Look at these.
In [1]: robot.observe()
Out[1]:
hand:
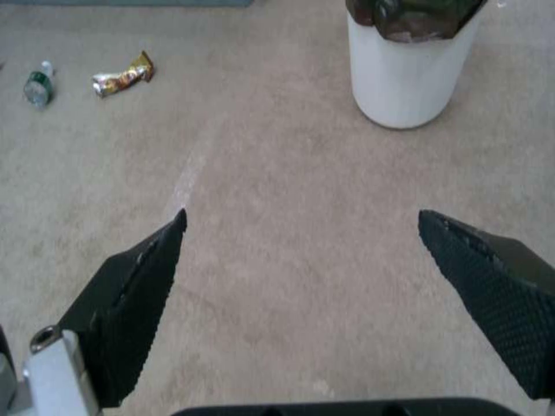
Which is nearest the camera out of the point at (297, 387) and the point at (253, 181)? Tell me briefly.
The point at (297, 387) is in front.
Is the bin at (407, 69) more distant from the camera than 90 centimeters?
no
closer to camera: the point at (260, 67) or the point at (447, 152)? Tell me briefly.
The point at (447, 152).
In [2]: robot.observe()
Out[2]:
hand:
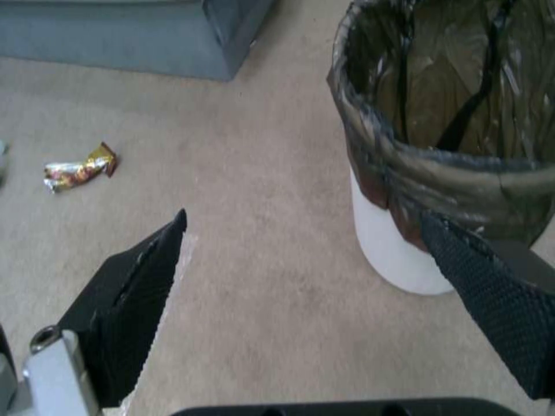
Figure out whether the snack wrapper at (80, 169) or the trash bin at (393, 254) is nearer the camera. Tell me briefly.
The trash bin sits closer.
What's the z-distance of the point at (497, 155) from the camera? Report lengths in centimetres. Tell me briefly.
That's 41.4 centimeters.
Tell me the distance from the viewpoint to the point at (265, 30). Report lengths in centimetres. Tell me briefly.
Around 83.4 centimeters.
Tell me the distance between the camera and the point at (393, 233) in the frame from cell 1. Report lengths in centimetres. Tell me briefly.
Looks like 46.4 centimeters.
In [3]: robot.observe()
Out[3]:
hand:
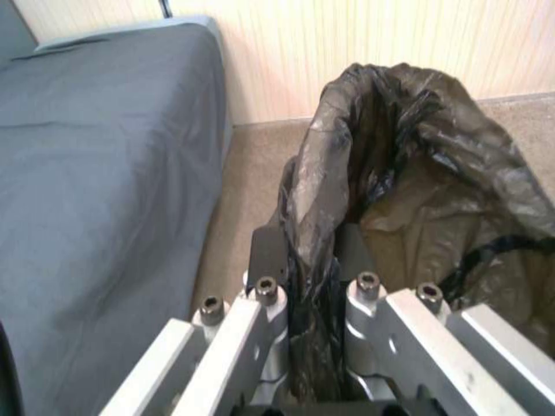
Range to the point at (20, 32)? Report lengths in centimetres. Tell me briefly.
79.0 centimeters or so.
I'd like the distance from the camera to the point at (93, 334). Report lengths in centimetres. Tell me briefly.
Depth: 33.7 centimeters.
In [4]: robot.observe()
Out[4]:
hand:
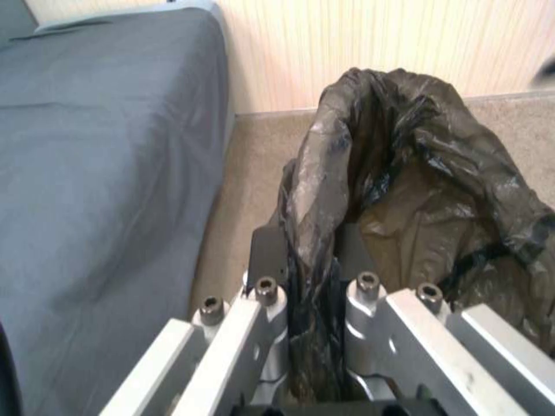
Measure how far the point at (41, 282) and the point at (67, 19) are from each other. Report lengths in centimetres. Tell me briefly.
About 72.3 centimeters, straight-line.
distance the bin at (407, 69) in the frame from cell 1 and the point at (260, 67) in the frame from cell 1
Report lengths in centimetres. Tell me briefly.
Roughly 38.3 centimeters.
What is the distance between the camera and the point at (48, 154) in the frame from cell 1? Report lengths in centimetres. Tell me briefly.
Close to 77.6 centimeters.
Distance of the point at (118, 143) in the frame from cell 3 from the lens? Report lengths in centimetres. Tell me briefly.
I'd estimate 43.0 centimeters.
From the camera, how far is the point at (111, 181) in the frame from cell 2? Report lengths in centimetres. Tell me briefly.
About 70.6 centimeters.
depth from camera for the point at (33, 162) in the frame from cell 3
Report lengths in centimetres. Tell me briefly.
It's 43.6 centimeters away.
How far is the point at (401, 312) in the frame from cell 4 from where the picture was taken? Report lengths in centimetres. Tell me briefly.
It's about 7.9 centimeters away.
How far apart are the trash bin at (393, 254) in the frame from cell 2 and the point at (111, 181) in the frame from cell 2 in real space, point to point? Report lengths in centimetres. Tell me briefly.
approx 66.4 centimeters
